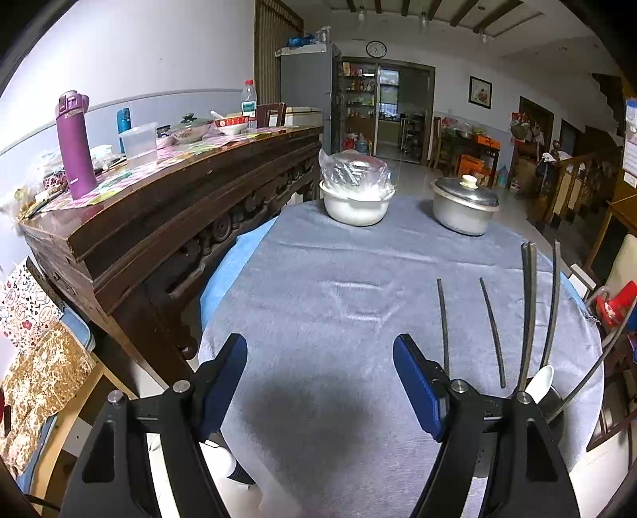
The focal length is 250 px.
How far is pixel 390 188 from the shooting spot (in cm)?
53.4

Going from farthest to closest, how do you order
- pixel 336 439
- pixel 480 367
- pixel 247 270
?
pixel 247 270
pixel 480 367
pixel 336 439

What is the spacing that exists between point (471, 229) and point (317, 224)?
40.1cm

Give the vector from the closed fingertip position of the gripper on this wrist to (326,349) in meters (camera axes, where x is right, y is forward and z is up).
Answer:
(0.011, 0.169, -0.061)

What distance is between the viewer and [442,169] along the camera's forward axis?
12.349ft

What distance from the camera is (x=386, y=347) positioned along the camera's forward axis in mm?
301

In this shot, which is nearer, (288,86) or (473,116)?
(288,86)

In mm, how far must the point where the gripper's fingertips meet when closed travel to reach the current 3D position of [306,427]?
153

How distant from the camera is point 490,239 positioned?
21.55 inches

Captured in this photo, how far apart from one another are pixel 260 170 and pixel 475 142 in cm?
401.3

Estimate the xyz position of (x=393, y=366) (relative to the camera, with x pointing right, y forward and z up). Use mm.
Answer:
(93, 277, -116)

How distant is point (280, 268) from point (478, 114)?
4.97 metres

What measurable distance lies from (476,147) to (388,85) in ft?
6.74

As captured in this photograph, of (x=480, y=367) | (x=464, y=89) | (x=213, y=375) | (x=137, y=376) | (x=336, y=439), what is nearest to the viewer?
(x=213, y=375)

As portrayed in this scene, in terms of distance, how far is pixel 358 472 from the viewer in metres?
0.18

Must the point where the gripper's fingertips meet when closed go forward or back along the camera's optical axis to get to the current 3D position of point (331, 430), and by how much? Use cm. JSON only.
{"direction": "forward", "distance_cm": 8.4}

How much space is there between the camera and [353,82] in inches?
137.25

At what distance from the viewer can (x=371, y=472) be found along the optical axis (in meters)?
0.18

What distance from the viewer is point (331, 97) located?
2303 mm

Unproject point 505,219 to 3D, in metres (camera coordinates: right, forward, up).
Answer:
(2.227, 2.228, 0.642)

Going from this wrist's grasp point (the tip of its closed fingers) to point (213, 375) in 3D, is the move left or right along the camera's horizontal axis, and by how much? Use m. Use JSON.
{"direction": "left", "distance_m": 0.038}

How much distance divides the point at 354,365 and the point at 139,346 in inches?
11.73

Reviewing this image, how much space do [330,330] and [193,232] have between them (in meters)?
0.26

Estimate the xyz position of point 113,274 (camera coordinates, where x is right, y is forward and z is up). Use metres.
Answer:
(-0.242, 0.214, -0.002)

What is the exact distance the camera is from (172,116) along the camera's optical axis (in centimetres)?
112.3

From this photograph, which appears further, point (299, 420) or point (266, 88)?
point (266, 88)

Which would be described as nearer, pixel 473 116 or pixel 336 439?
pixel 336 439
